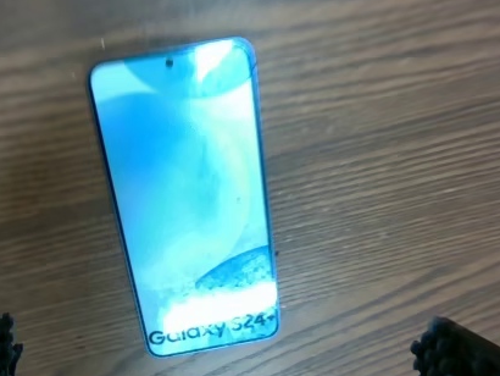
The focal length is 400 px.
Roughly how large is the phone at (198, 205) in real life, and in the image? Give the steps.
Real size ≈ 15.6 cm
Edges: (168, 50), (226, 345)
Size in the image = √((226 − 168)² + (345 − 50)²) = 301 px
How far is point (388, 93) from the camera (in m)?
0.198
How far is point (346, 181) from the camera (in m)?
0.209
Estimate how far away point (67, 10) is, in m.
0.172
